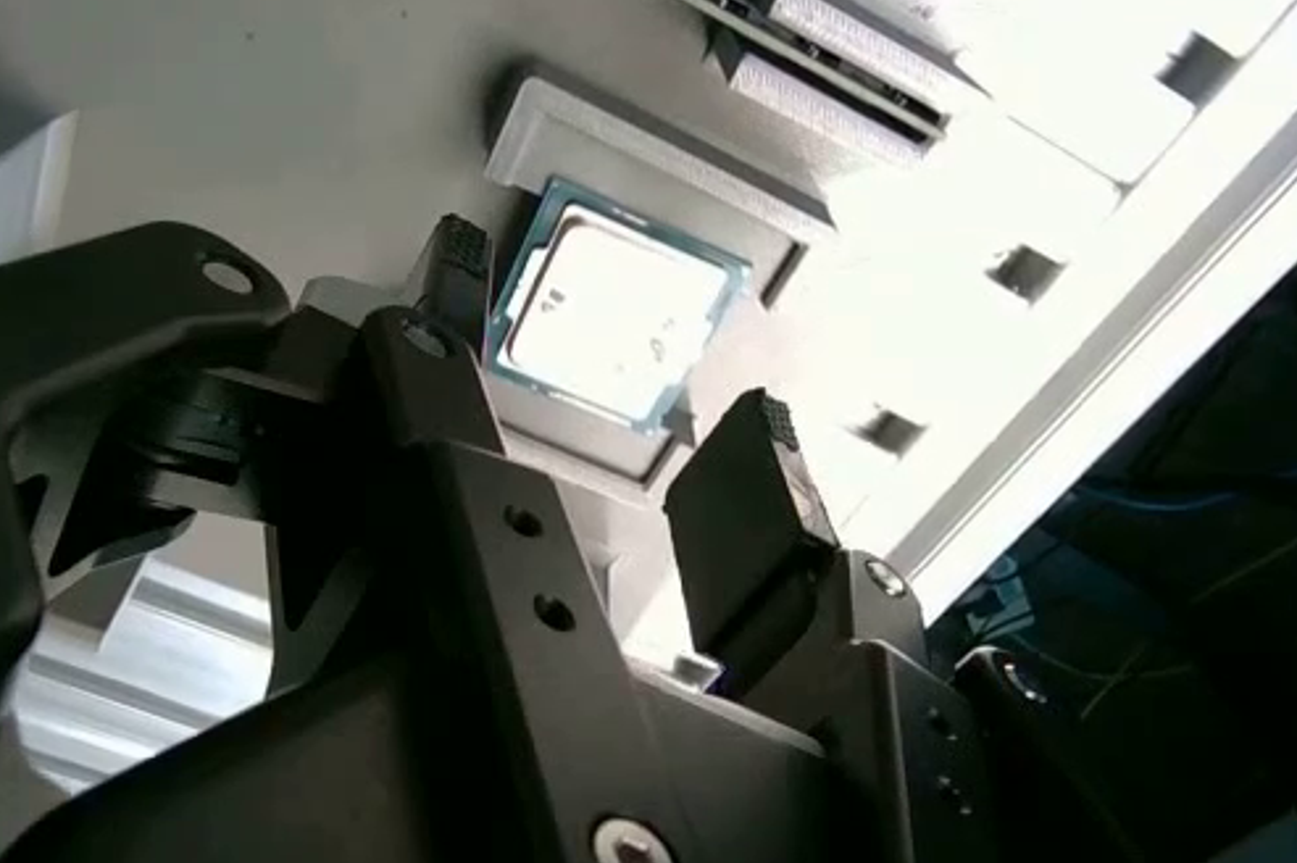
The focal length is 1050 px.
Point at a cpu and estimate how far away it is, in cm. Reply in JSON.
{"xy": [616, 309], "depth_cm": 18.1}
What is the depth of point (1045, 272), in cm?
19.6
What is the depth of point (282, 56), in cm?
17.0
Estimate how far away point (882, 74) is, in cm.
14.6
